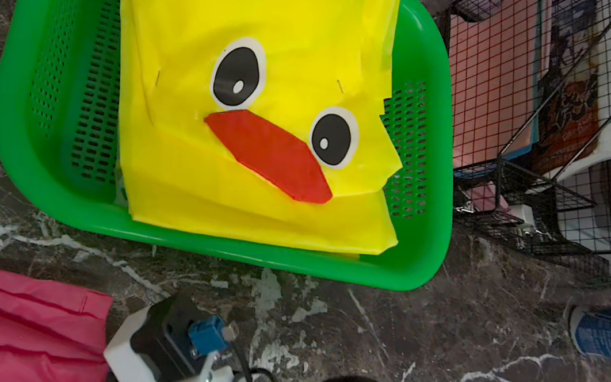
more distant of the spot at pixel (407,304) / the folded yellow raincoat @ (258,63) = The spot at pixel (407,304).
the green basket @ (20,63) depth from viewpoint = 0.19 m.
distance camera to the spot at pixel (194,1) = 0.29 m.
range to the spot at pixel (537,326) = 0.65 m.
